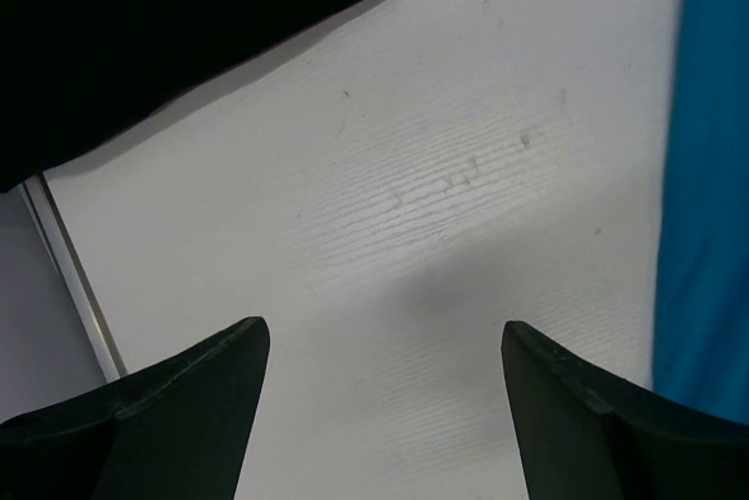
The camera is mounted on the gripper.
Operator: Compute the lateral displacement of the cloth at (106, 38) from the center of the fingertips. I need it in cm.
Robot: left 16
